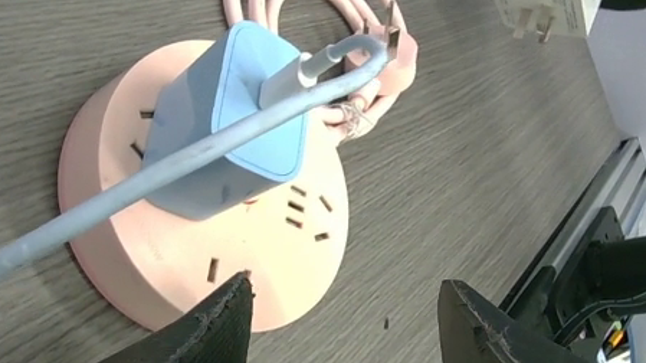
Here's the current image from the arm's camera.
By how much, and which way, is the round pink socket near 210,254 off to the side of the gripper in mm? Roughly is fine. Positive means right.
-43
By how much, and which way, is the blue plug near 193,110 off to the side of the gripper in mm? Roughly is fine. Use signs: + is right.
-39
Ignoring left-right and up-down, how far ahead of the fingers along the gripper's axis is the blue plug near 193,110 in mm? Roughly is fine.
33
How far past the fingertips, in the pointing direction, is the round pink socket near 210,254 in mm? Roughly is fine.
22
